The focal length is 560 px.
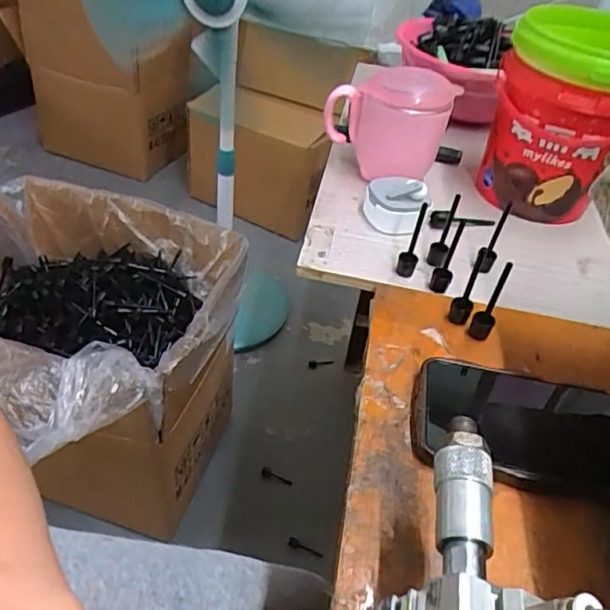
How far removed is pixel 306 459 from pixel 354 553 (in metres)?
0.857

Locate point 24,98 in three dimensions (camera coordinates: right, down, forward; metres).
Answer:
(-0.990, -0.730, 1.971)

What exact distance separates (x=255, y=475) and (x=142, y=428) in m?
0.363

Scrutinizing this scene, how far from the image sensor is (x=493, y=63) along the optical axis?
0.636m

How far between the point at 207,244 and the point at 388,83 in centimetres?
48.9

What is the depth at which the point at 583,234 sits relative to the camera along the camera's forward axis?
0.526 metres

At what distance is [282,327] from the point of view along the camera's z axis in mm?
1412

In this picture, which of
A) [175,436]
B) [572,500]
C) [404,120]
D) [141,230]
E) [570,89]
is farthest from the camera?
[141,230]

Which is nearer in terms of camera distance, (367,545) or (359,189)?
(367,545)

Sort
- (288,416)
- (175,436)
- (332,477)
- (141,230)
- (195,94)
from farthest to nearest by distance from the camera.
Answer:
1. (195,94)
2. (288,416)
3. (332,477)
4. (141,230)
5. (175,436)

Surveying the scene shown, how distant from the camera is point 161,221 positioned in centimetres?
94.8

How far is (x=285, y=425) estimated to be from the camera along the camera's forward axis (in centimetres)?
118.7

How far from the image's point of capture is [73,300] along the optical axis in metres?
0.881

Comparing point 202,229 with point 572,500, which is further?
point 202,229

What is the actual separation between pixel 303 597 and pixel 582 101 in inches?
17.62

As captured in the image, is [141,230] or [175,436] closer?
[175,436]

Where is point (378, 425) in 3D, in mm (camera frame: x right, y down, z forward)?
(44, 72, 337)

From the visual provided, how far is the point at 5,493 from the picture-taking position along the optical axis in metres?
0.244

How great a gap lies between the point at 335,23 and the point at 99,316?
0.999 m

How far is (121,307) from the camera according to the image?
0.889m

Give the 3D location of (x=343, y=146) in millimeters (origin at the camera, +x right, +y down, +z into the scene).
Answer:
(39, -159, 571)

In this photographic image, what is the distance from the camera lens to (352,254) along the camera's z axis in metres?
0.469

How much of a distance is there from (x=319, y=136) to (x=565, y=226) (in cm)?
97.2
